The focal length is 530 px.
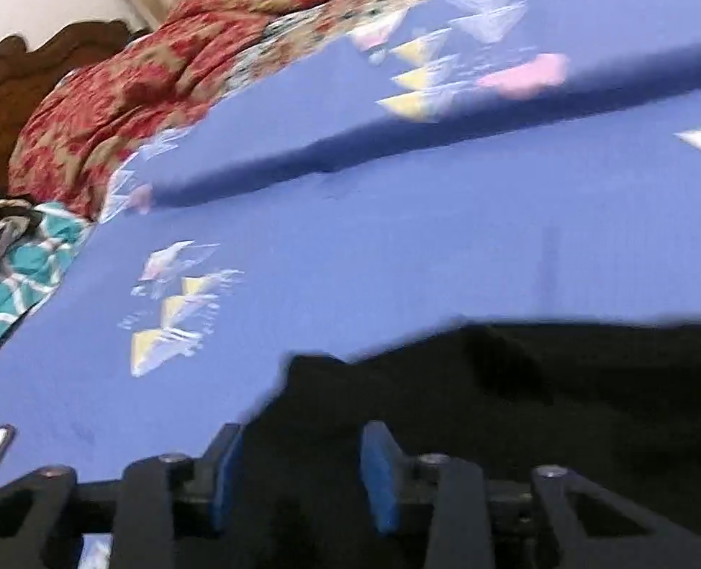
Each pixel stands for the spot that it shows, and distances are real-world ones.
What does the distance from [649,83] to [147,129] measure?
0.806 meters

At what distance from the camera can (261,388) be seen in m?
0.329

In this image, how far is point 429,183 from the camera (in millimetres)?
447

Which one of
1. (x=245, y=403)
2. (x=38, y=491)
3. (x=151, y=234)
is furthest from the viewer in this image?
(x=151, y=234)

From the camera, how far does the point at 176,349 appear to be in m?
0.410

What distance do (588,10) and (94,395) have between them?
559 mm

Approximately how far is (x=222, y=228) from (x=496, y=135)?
12.17 inches

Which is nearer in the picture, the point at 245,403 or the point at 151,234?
the point at 245,403

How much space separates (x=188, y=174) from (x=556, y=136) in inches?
19.01

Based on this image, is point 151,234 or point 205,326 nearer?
point 205,326

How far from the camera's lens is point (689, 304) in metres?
0.226

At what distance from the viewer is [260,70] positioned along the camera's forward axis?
0.713 meters

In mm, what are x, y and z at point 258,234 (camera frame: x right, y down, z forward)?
(-90, -49, 519)

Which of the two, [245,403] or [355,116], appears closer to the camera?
[245,403]

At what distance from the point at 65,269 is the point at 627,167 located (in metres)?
0.793

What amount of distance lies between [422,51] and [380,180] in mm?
152

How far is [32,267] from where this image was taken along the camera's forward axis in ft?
2.440

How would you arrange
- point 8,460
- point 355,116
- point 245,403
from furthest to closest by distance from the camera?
point 355,116
point 8,460
point 245,403

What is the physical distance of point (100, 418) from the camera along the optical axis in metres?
0.382

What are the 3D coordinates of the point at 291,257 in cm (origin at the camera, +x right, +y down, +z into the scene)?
(-5.0, -2.3, 45.1)

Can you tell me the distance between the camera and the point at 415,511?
0.085 m

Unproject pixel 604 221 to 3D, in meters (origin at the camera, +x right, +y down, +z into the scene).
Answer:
(0.160, -0.040, 0.308)

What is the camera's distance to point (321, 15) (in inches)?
27.52
